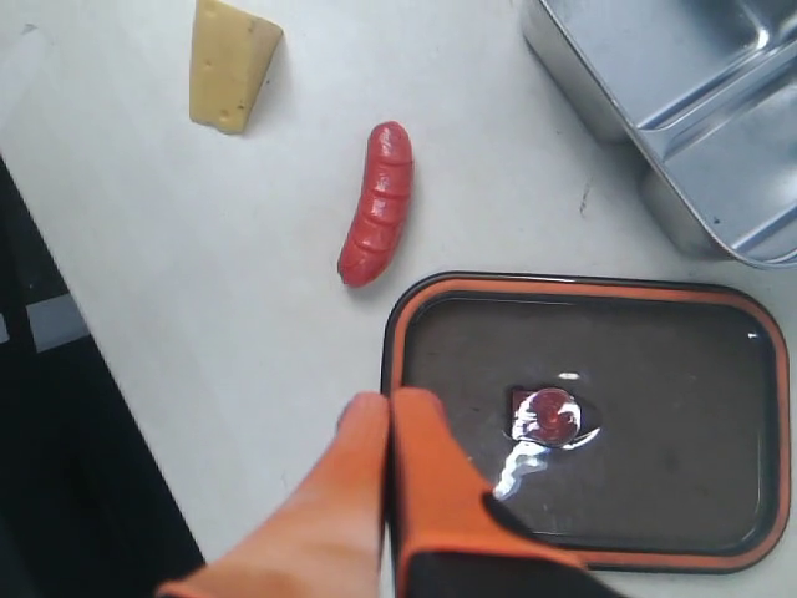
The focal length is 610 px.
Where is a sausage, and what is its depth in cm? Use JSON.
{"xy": [382, 208], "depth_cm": 33.2}
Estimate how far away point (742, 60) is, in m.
0.368
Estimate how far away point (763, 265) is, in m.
0.295
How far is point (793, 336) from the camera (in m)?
0.354
